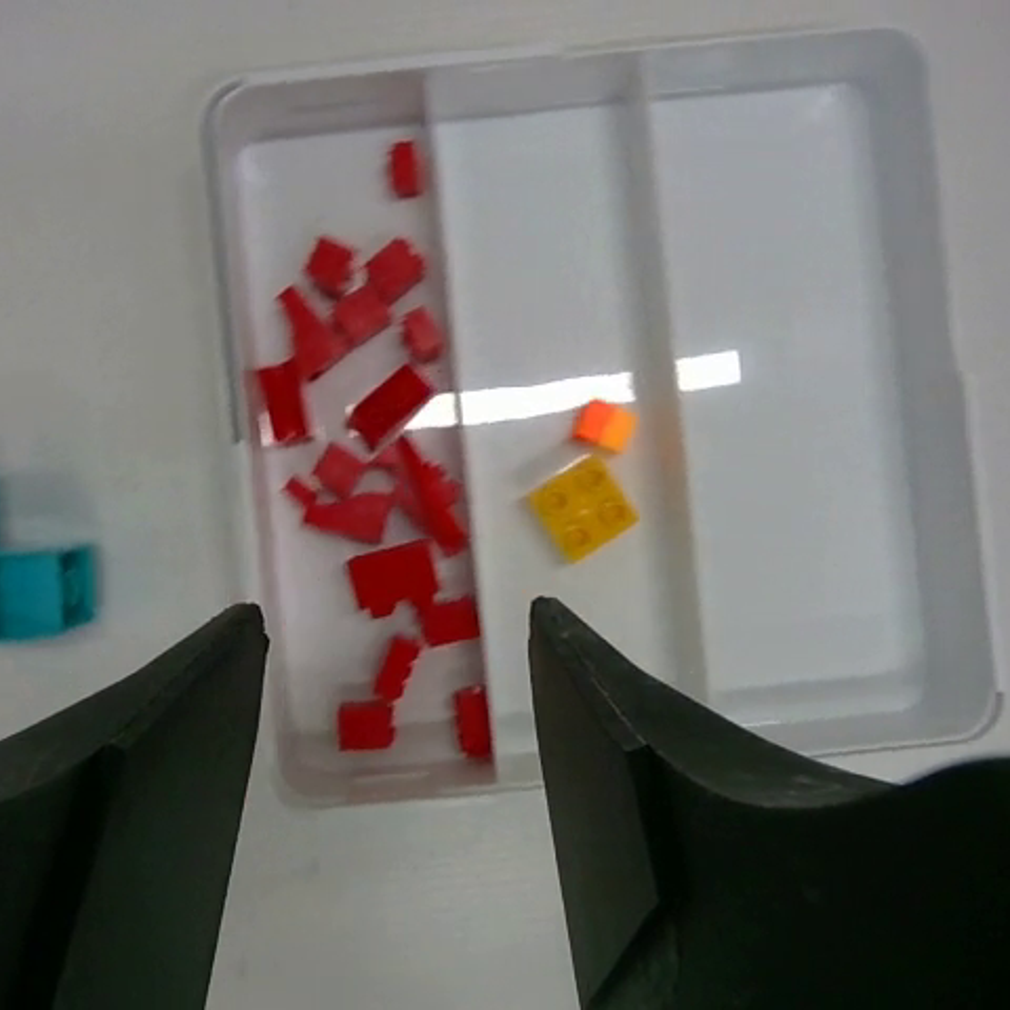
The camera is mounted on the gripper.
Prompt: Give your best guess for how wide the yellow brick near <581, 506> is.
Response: 31 mm

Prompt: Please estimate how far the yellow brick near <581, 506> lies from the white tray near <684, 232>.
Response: 122 mm

